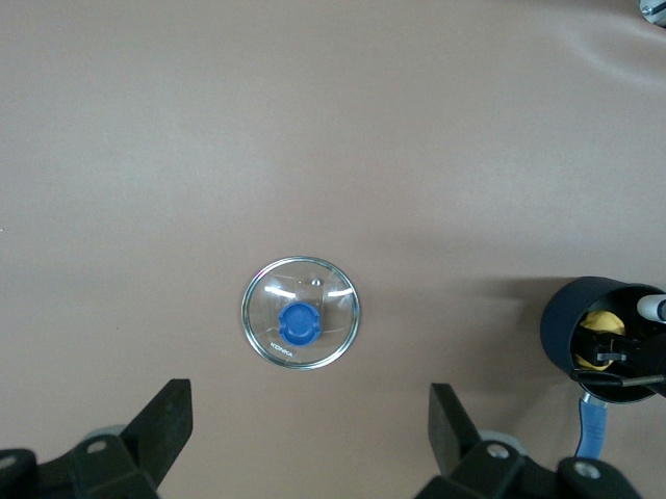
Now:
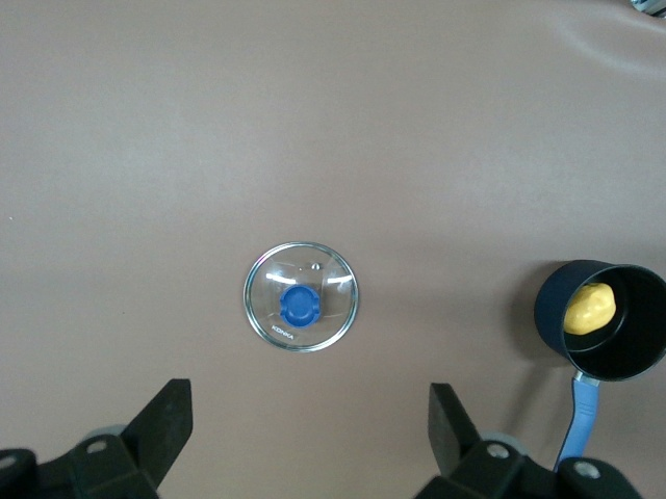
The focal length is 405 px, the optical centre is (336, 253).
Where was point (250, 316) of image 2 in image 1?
[248, 332]
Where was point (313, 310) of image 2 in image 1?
[313, 328]
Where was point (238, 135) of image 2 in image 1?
[237, 146]
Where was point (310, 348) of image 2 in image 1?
[310, 366]
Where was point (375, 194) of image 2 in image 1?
[377, 208]
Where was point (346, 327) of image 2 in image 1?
[347, 344]
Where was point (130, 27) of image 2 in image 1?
[127, 34]
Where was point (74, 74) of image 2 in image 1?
[68, 82]
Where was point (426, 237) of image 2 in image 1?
[429, 252]
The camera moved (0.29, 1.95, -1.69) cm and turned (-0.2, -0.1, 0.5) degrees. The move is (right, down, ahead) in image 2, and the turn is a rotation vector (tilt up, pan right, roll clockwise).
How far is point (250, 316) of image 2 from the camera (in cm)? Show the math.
In image 1: (248, 332)
Lens distortion: small
Without the rotation = (248, 332) rotated by (0.2, 0.1, -0.5) degrees = (249, 331)
Disparity in y = 331 - 316 = 15 px
Pixels from centre = 331 - 253 = 78 px
Depth = (focal length · move down - pixels from centre · move ahead) / disparity = (405 · 1.95 - 78 · (-1.69)) / 15 = (789.75 - (-131.82)) / 15 = 921.57 / 15 = 61.4 cm
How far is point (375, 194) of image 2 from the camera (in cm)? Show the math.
In image 1: (377, 208)
Lens distortion: small
Without the rotation = (377, 208) rotated by (0.2, 0.1, -0.5) degrees = (377, 206)
Disparity in y = 206 - 194 = 12 px
Pixels from centre = 206 - 253 = -47 px
Depth = (focal length · move down - pixels from centre · move ahead) / disparity = (405 · 1.95 - (-47) · (-1.69)) / 12 = (789.75 - 79.43) / 12 = 710.32 / 12 = 59.2 cm
